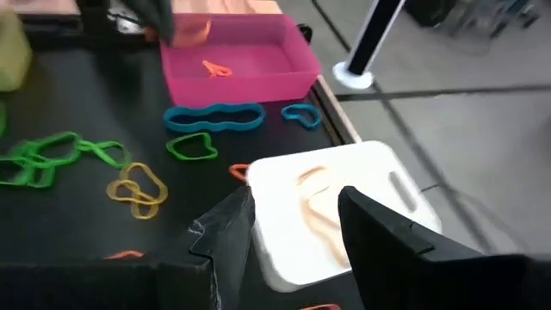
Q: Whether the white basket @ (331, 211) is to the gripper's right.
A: Yes
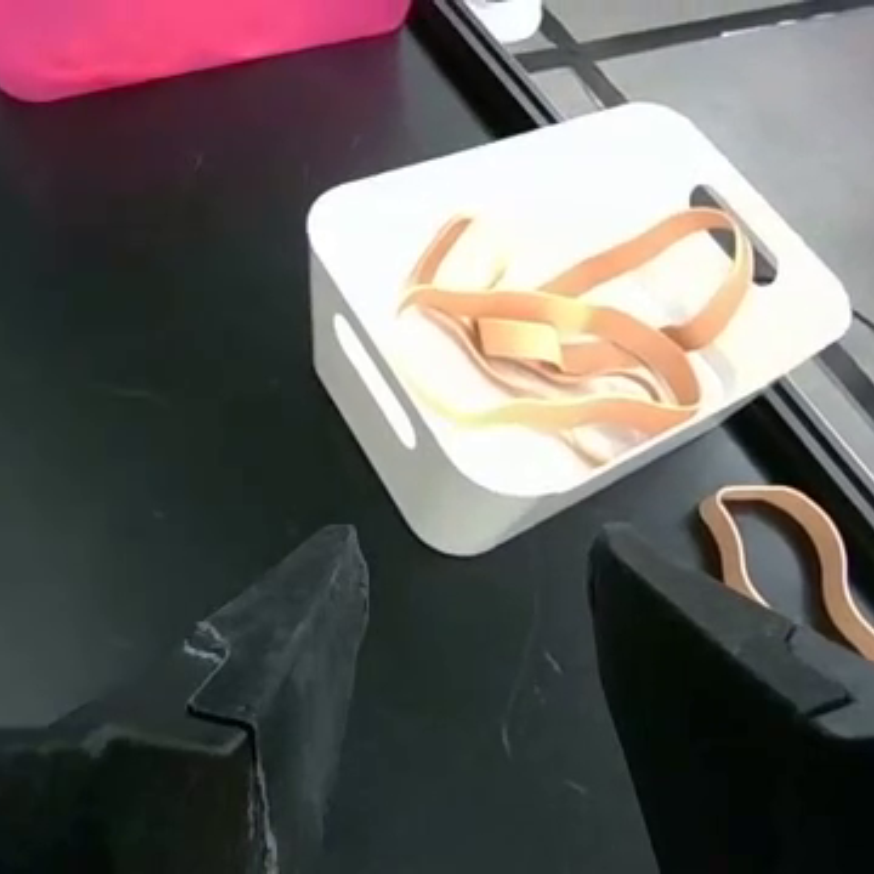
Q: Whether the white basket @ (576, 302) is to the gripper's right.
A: Yes
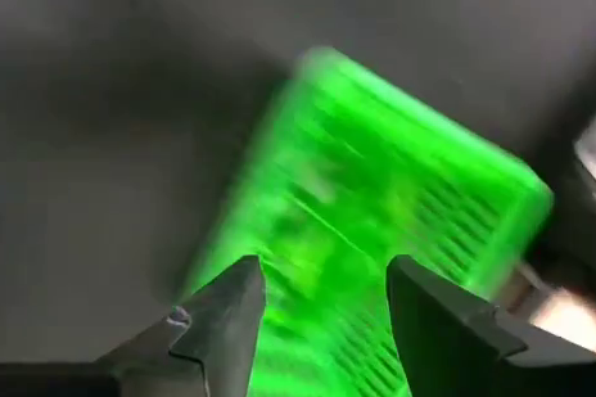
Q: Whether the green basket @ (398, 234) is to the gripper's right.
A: Yes
